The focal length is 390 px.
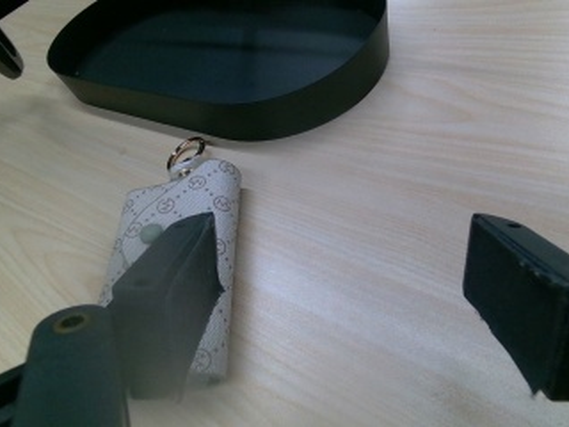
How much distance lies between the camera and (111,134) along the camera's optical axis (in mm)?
287

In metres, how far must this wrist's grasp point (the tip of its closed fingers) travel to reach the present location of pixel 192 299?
0.047

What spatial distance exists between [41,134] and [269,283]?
0.249 m

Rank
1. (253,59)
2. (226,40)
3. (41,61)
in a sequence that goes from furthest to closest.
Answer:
(41,61) → (226,40) → (253,59)

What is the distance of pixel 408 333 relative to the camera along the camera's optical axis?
0.148 m

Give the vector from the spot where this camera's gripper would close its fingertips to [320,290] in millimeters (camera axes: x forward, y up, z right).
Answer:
(58, -28, 1)

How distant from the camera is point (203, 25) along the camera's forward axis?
0.344 meters

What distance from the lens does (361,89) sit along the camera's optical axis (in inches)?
9.02

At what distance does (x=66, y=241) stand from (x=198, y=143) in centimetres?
9.7

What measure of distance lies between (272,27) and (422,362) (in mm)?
269

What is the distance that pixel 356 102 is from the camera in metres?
0.232

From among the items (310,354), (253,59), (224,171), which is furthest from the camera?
(253,59)

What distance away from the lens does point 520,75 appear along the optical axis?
20.9 cm

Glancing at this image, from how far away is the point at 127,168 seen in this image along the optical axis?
0.259 meters

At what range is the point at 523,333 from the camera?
0.075 metres

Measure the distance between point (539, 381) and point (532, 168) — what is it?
134 mm

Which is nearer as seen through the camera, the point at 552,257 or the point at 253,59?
the point at 552,257

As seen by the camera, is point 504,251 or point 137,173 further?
point 137,173

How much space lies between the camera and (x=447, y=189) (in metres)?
0.180

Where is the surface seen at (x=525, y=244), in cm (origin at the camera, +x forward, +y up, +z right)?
(7.8, -0.7, 5.1)

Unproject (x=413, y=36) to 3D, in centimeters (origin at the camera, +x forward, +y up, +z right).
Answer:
(25.6, 12.0, 8.8)

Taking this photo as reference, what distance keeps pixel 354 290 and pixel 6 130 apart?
33.1 cm

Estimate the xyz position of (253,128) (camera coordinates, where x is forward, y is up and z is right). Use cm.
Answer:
(22.9, 5.0, -1.8)

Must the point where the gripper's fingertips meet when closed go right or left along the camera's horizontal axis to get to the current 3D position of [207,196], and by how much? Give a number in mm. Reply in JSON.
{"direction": "left", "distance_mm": 52}

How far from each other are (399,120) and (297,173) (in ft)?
0.214

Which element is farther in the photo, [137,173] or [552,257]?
[137,173]

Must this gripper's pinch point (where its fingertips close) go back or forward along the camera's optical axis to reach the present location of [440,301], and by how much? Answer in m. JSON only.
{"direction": "forward", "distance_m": 0.040}
